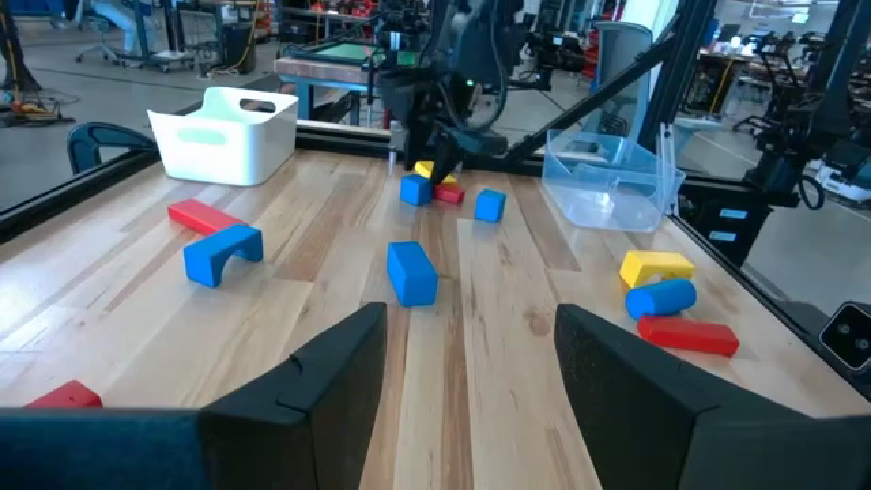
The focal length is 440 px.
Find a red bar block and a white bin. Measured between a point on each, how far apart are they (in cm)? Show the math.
Red bar block: at (71, 396), depth ≈ 24.2 cm
White bin: at (227, 143), depth ≈ 52.5 cm
Offset in the image plane ≈ 21.4 cm
Depth offset = 52.5 - 24.2 = 28.3 cm
Distance = sqrt(offset in the image plane^2 + depth offset^2) = sqrt(21.4^2 + 28.3^2) = 35.5 cm
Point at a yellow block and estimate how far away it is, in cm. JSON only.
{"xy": [645, 264], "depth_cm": 44.1}
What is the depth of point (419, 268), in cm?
37.6
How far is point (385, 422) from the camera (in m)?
0.272
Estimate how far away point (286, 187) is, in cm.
57.3
